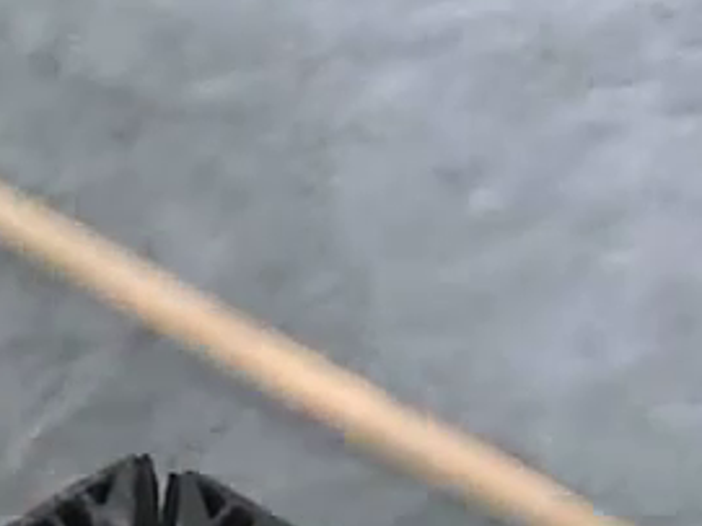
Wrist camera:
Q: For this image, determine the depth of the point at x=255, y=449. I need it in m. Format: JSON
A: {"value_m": 0.175}
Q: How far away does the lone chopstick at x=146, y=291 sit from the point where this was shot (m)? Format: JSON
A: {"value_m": 0.187}
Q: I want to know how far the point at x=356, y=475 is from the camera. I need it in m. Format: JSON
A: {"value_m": 0.172}
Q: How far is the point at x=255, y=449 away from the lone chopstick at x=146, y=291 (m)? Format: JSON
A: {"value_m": 0.032}
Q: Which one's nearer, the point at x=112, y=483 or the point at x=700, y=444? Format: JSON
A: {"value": "point at x=112, y=483"}
